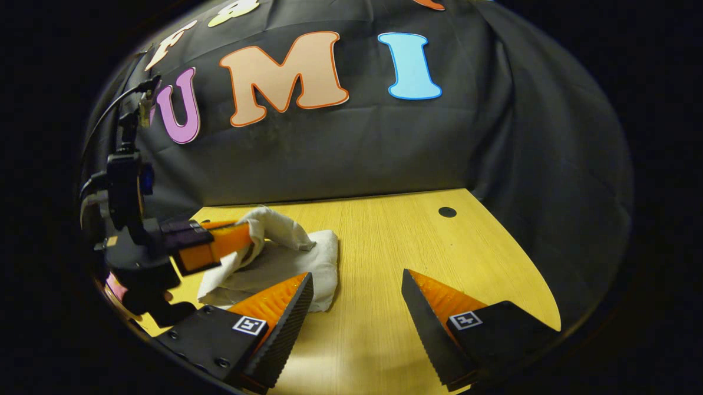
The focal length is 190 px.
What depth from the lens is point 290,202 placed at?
0.645 m

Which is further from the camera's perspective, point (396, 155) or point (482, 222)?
point (396, 155)

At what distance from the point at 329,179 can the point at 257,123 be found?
29.6 cm

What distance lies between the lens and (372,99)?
45.8cm

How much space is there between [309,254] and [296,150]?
34.0cm

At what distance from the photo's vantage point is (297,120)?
1.560 ft

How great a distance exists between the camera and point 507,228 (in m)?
0.614

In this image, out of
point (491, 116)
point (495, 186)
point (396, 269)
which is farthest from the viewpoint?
point (495, 186)

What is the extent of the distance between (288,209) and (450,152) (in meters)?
0.573

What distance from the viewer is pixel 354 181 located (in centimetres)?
59.0

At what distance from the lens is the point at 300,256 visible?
1.174 feet

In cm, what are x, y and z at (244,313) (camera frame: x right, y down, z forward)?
(-6.2, 7.6, 7.7)

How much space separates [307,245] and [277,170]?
314 millimetres

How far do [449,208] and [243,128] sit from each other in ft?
2.223

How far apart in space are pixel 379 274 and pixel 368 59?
0.612 m

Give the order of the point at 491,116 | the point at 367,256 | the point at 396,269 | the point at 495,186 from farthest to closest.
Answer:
the point at 495,186, the point at 491,116, the point at 367,256, the point at 396,269

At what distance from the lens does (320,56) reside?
14.83 inches

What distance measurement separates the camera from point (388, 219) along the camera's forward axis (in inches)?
20.23

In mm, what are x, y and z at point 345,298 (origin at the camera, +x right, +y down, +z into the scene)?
(-11, 208, 299)

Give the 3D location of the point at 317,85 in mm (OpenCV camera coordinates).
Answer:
(-92, -343, 425)

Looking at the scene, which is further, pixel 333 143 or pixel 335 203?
pixel 335 203

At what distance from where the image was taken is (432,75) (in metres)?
0.413

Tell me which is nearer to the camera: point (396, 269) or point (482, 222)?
point (396, 269)
